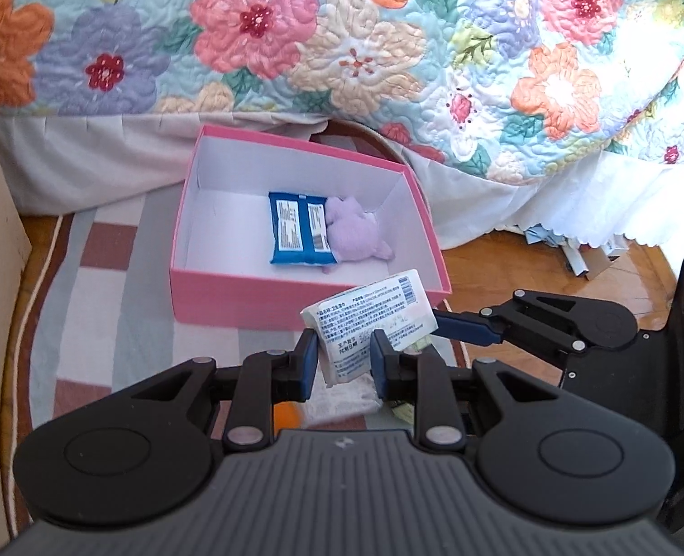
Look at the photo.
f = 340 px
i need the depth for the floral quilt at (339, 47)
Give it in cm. 30.6 centimeters
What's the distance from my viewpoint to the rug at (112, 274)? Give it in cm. 31.7 centimeters
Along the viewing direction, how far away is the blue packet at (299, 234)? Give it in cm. 41.4 centimeters
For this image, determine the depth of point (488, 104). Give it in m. 0.382 meters
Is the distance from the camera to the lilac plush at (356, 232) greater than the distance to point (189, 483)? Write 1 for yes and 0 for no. 1
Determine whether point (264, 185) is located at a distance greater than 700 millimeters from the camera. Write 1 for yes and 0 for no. 0
